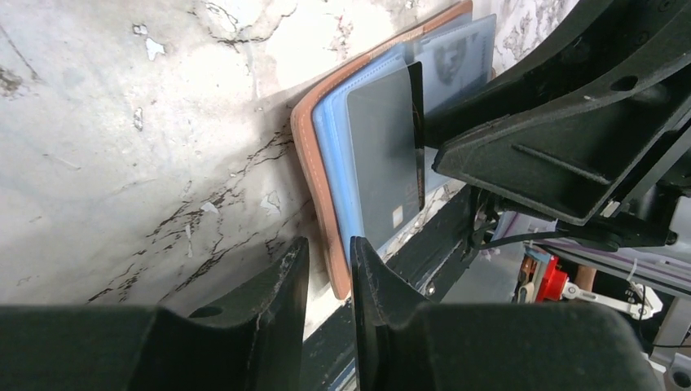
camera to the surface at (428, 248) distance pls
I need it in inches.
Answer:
11.5 in
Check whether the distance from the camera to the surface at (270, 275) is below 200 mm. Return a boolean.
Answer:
True
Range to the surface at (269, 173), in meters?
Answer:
0.132 m
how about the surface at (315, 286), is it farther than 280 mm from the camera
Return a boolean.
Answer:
False
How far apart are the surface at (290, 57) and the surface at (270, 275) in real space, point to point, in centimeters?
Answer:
7.5 cm
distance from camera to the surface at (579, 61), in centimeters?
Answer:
17.9 cm
